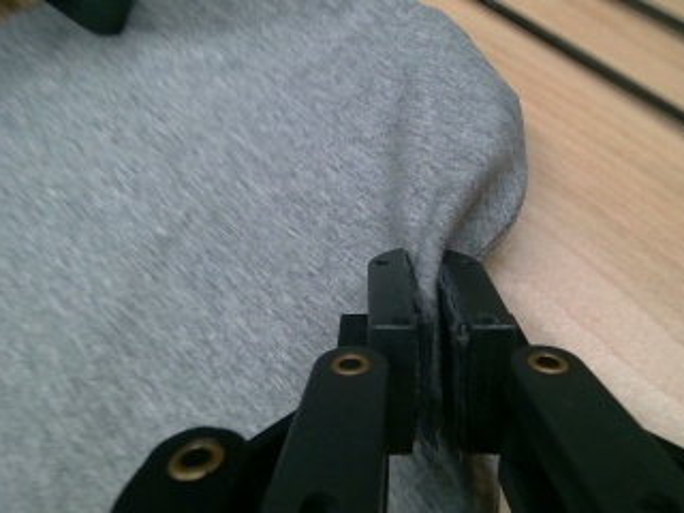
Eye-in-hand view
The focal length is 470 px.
Question: How far is the hat at pixel <174, 201> to the surface at <144, 236>?
Answer: 13 mm

Question: Can you tell how far the hat at pixel <174, 201> is from the camera?
Answer: 135 mm

Question: Can you tell if the surface at <533, 229> is more than 200 mm away from the camera? Yes or no?
Answer: no

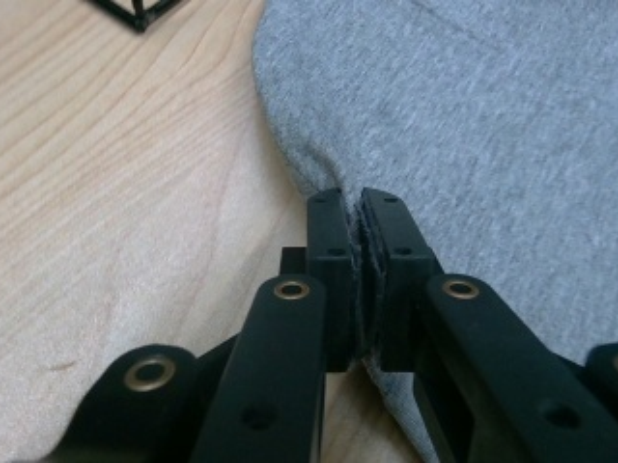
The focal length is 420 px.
Question: How far is the surface at <35, 24> to the grey hat at pixel <541, 145>?
Answer: 166 mm

Question: Can you tell how far the grey hat at pixel <541, 145> is from the camera?
Answer: 121 mm

Question: Can you tell if the surface at <209, 41> is more than 78 mm away from the camera? Yes or no?
Answer: yes

